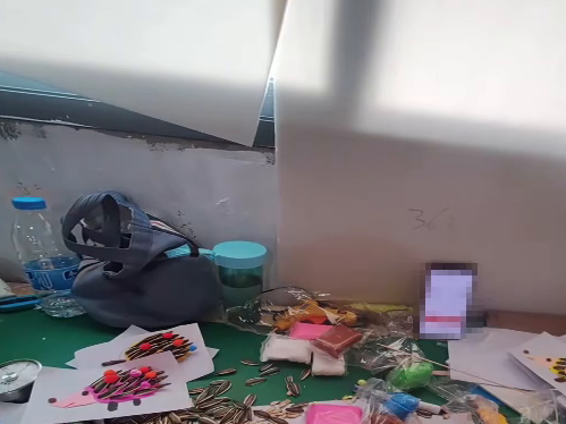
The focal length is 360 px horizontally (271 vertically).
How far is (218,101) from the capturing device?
499 millimetres

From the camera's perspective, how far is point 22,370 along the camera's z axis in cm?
42.7

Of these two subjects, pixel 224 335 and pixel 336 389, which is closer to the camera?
pixel 336 389

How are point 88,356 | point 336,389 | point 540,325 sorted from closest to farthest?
point 336,389 < point 88,356 < point 540,325

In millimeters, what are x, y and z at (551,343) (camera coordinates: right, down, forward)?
(398, 249, 433)

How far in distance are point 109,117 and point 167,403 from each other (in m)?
0.461

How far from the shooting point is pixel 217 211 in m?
0.584

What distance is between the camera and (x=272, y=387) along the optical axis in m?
0.421

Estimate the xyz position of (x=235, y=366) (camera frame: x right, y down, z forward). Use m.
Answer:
(-0.070, 0.277, 0.460)

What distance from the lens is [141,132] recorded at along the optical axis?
548 mm

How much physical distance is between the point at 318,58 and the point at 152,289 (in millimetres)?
439

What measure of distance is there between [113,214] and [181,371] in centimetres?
30.0

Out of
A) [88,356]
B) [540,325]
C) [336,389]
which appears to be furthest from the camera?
[540,325]

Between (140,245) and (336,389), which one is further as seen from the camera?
(140,245)

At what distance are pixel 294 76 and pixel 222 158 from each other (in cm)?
15.4

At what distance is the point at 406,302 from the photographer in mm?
577

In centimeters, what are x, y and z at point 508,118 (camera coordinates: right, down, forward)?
(25.9, -14.0, 43.2)

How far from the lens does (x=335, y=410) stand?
0.351 meters

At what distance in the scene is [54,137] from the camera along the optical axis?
58.0 centimetres

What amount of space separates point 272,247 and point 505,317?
0.441 m

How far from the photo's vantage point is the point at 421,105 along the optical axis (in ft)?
1.484

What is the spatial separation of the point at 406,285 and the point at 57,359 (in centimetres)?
61.5
